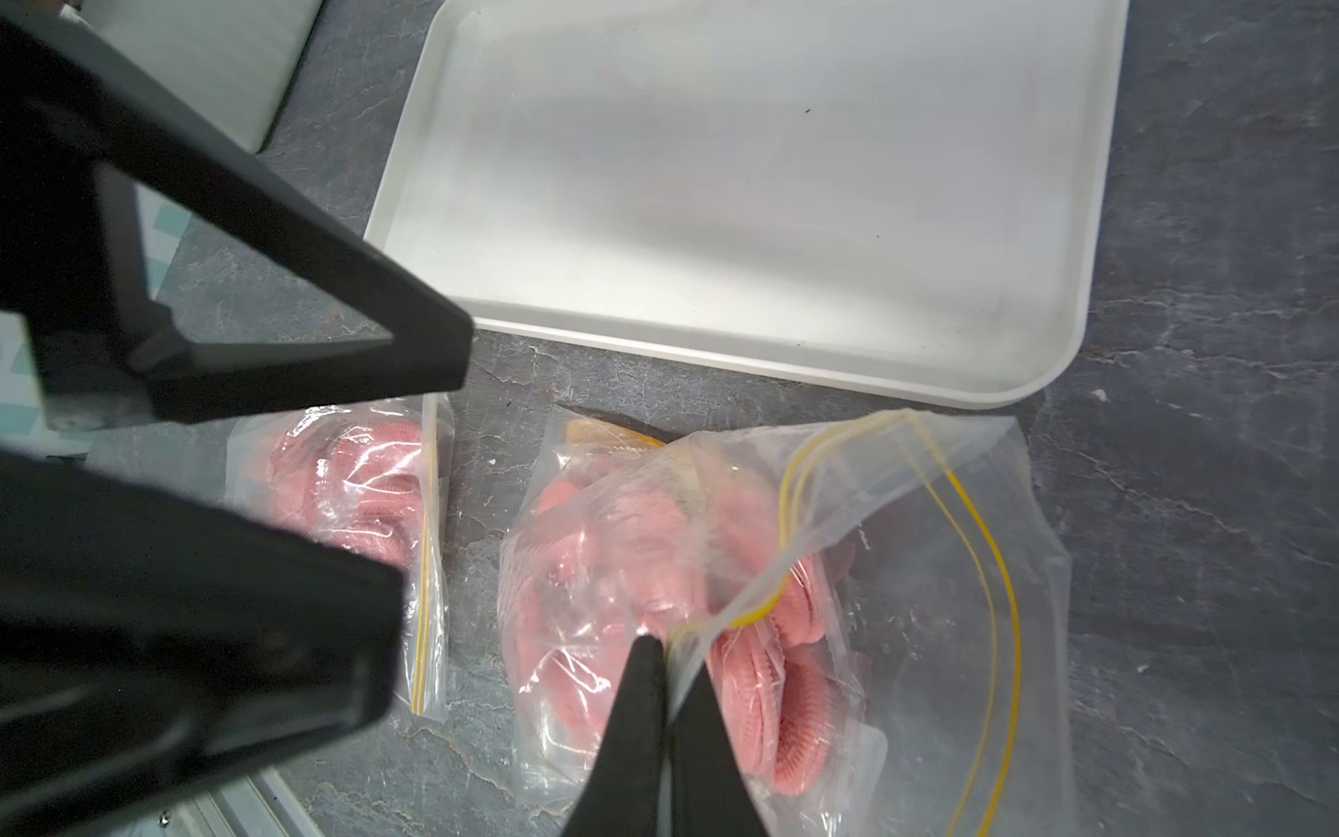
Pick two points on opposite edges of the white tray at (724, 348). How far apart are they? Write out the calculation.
True span ≈ 40.8 cm
Opposite edges: (400, 117), (1101, 212)
Span in pixels = √((1101 - 400)² + (212 - 117)²) = 707 px
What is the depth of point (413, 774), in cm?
25.3
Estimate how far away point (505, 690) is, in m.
0.24
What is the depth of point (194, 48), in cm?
39.7
